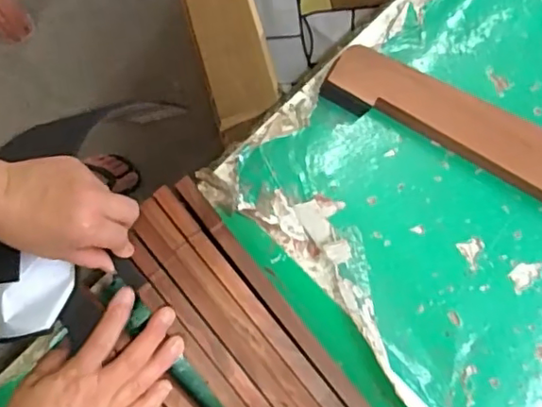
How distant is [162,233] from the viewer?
0.53 m

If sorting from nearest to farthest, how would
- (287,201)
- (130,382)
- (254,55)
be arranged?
(130,382)
(287,201)
(254,55)

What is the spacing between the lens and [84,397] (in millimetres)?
483

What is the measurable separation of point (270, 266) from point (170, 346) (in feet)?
0.44

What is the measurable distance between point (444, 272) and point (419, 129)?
0.14 metres

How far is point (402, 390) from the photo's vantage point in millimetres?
584

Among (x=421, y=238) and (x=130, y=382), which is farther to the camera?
(x=421, y=238)

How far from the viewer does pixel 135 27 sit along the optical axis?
49.28 inches

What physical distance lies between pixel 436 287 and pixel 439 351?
60 millimetres

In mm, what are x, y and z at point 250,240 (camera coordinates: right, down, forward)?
(-21, 36, 601)

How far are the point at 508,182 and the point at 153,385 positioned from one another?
401mm

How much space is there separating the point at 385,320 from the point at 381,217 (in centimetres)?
9.9

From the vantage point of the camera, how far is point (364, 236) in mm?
607

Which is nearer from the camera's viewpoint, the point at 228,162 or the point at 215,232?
the point at 215,232

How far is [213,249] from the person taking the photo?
544mm

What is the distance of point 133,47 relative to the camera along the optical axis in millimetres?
1256

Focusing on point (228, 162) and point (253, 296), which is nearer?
point (253, 296)

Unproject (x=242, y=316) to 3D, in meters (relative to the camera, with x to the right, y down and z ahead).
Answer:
(-0.027, 0.099, 0.539)

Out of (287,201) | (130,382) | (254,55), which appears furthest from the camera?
(254,55)

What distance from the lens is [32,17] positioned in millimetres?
1228

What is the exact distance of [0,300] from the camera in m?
0.49

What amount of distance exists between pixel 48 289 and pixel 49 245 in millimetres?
56

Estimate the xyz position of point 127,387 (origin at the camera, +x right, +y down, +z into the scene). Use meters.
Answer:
(-0.120, 0.152, 0.501)
